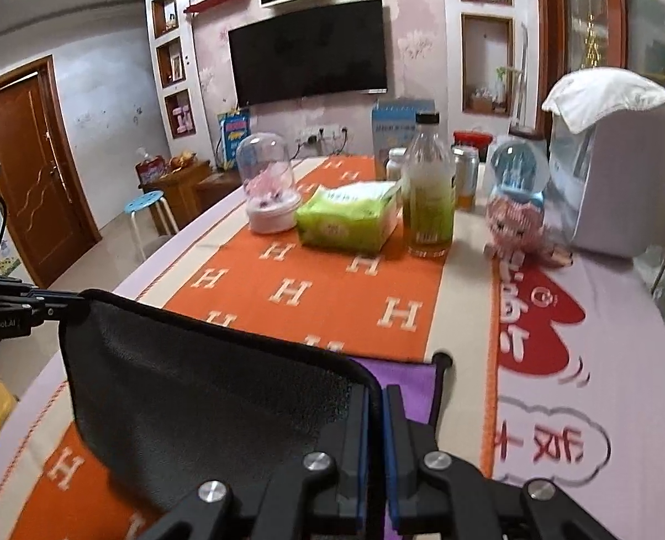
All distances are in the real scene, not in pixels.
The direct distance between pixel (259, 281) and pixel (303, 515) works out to 431 millimeters.
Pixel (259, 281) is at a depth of 475 millimeters.
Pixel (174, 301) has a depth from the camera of 468 millimeters.
